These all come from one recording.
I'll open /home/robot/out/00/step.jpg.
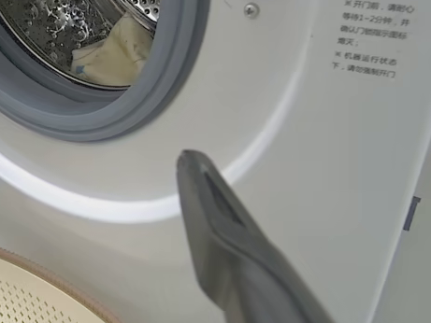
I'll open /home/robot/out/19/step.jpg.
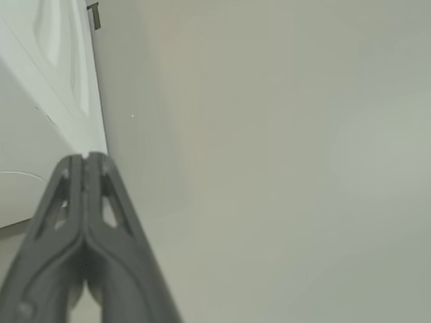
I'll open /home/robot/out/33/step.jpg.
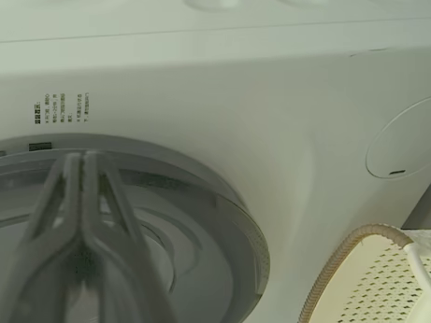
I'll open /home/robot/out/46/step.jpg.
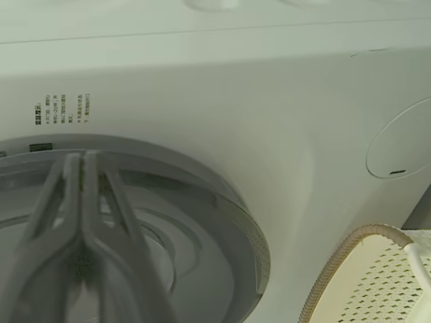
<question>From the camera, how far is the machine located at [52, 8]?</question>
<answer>393mm</answer>
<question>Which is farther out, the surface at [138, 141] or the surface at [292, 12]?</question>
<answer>The surface at [292, 12]</answer>
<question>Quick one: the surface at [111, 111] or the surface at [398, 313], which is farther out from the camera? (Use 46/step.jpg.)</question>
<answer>The surface at [398, 313]</answer>
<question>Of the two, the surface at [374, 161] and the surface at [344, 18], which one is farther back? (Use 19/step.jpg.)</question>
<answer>The surface at [344, 18]</answer>
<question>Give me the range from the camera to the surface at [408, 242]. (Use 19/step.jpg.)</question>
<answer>508mm</answer>
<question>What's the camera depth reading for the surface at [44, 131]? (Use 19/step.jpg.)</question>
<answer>445mm</answer>
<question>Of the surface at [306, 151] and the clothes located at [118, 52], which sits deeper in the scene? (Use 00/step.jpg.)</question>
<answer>The clothes located at [118, 52]</answer>
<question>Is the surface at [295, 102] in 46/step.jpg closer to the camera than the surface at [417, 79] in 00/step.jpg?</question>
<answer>No</answer>
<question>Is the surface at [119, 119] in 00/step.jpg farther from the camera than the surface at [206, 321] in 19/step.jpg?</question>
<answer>No</answer>
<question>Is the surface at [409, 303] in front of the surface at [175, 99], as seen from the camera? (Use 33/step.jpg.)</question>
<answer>No</answer>
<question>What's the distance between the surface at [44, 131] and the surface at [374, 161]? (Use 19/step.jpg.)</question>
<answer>354mm</answer>
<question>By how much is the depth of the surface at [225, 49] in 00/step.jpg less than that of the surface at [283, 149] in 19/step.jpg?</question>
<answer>292mm</answer>
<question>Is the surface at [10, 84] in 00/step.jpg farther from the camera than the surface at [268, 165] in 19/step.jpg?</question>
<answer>No</answer>
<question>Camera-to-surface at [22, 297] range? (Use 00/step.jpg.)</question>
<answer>551mm</answer>
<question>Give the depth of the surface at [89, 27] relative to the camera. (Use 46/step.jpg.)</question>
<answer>379mm</answer>
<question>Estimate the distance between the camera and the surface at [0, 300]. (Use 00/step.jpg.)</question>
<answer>571mm</answer>
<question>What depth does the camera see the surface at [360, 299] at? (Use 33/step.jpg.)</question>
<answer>660mm</answer>
